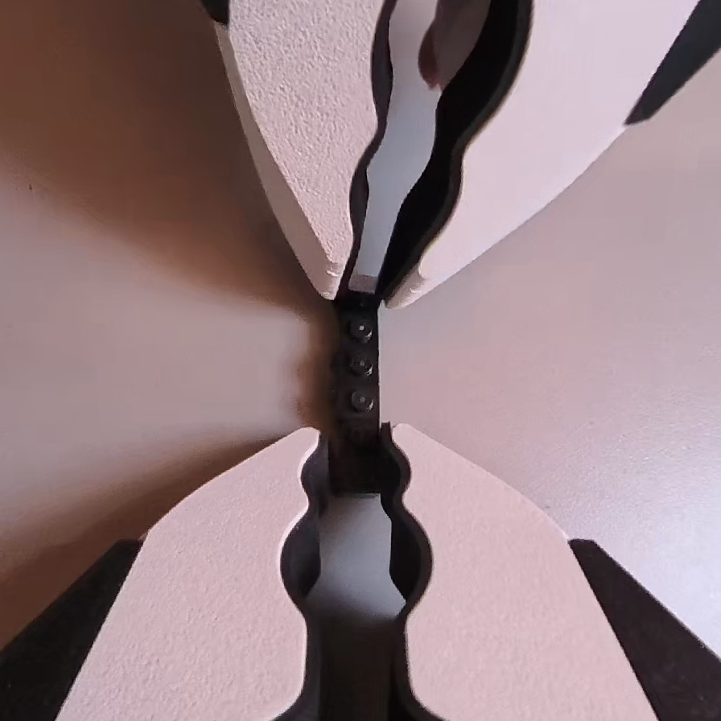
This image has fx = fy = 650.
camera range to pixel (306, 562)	9.8 cm
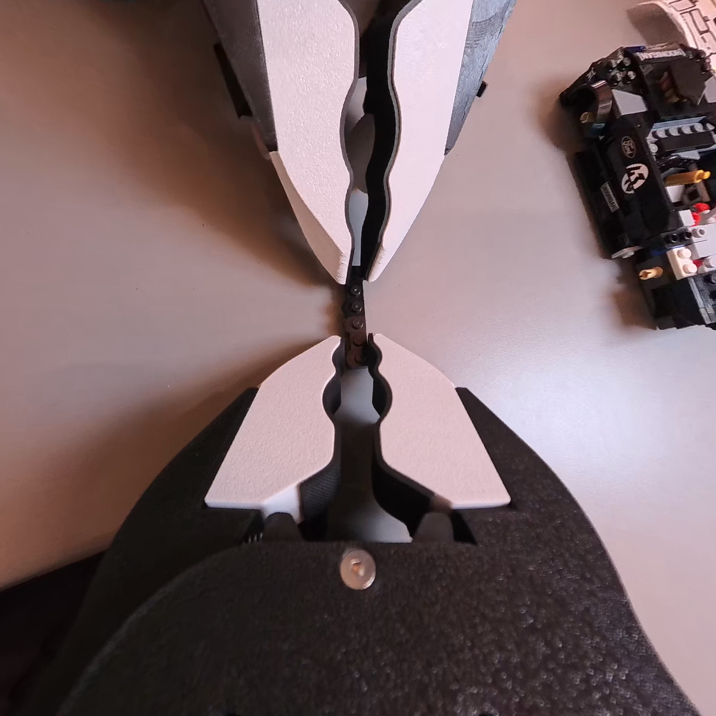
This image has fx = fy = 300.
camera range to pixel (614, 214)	16.7 cm
